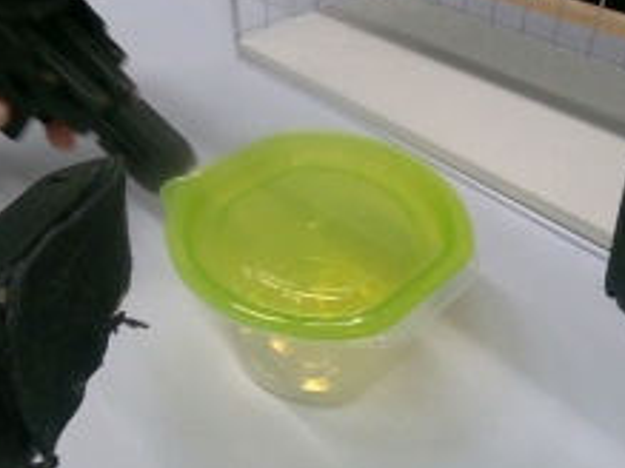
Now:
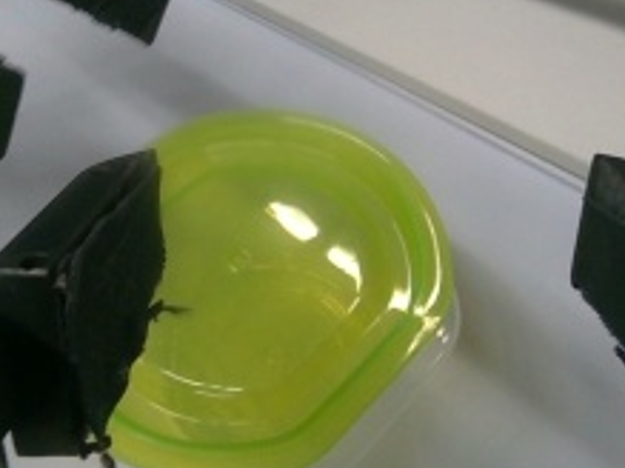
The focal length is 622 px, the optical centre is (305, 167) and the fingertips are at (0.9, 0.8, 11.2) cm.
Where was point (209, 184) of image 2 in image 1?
[287, 180]
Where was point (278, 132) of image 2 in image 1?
[344, 147]
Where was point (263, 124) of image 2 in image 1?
[333, 140]
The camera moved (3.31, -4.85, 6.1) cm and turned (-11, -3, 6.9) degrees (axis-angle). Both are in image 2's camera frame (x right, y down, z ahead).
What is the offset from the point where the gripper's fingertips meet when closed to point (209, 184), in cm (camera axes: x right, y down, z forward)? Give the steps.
Match in image 1: (287, 180)
Lens distortion: small
Corrected for the turn = (287, 180) rotated by (11, 3, -6.9) degrees = (314, 60)
Shift in y = 60 − 184 = -124 px
Pixels from centre = 60 − 167 = -107 px
Depth = (focal length × move down − pixels from centre × move ahead) / shift = (622 × (-4.85) − (-107) × 6.1) / (-124) = (-3016.7 − (-652.7)) / (-124) = -2364 / (-124) = 19.1 cm
Right of the camera = (x − centre x) × depth / focal length = (209 − 305) × 19.1 / 622 = -2.9 cm
Down from the camera = (y − centre y) × depth / focal length = (184 − 167) × 19.1 / 622 = 0.5 cm
Offset = (right, down, depth) − fingertips = (-2.9, 0.5, 19.1) − (0.9, 0.8, 11.2) = (-3.8, -0.3, 7.9) cm
Is that point where the fingertips would close? no
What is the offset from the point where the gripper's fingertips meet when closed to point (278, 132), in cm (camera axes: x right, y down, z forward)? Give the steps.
Match in image 1: (344, 147)
Lens distortion: small
Corrected for the turn = (344, 147) rotated by (11, 3, -6.9) degrees = (368, 18)
Shift in y = 18 − 132 = -114 px
Pixels from centre = 18 − 167 = -149 px
Depth = (focal length × move down − pixels from centre × move ahead) / shift = (622 × (-4.85) − (-149) × 6.1) / (-114) = (-3016.7 − (-908.9)) / (-114) = -2107.8 / (-114) = 18.5 cm
Right of the camera = (x − centre x) × depth / focal length = (278 − 305) × 18.5 / 622 = -0.8 cm
Down from the camera = (y − centre y) × depth / focal length = (132 − 167) × 18.5 / 622 = -1.0 cm
Offset = (right, down, depth) − fingertips = (-0.8, -1.0, 18.5) − (0.9, 0.8, 11.2) = (-1.7, -1.8, 7.3) cm
Is that point where the fingertips would close? no
